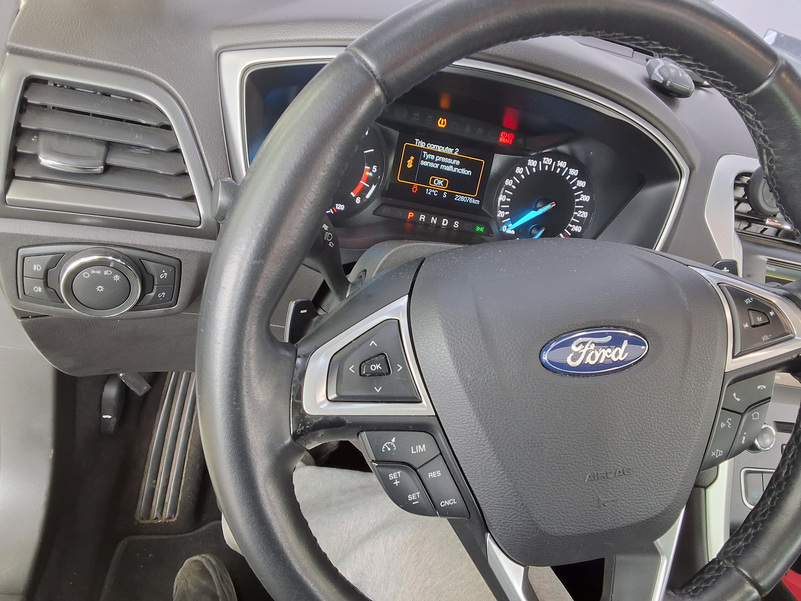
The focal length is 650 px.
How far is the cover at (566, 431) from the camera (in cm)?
34.3
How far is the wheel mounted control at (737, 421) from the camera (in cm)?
36.3
